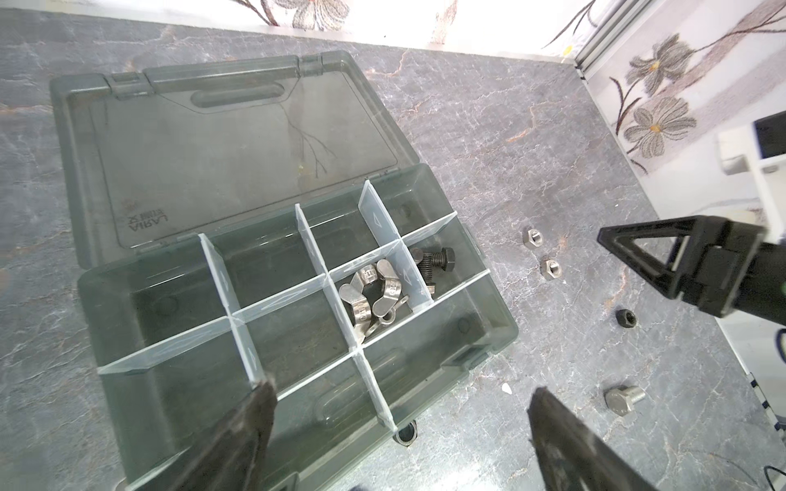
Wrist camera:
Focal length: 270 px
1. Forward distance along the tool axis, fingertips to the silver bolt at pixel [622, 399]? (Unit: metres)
Something like 0.140 metres.
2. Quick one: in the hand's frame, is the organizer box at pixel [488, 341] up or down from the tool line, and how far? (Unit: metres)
The gripper's vertical error to the organizer box at pixel [488, 341], expressed in its own frame, is 0.122 metres down.
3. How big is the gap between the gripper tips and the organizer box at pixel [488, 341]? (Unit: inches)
Around 8.3 inches to the organizer box at pixel [488, 341].
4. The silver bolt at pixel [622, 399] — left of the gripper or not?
No.
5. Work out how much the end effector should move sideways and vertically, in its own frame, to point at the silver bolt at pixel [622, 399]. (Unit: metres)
The alignment correction needed for the silver bolt at pixel [622, 399] in gripper coordinates is 0.255 metres right and 0.204 metres down.
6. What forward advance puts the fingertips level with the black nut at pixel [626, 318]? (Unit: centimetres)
About 22.2 centimetres.
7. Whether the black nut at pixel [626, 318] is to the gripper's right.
Yes.
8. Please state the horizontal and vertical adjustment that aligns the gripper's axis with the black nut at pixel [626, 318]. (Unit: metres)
In the gripper's own frame, pointing the fingers straight at the black nut at pixel [626, 318] calls for a shift of 0.306 metres right and 0.164 metres down.
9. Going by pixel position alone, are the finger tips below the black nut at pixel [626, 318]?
Yes.
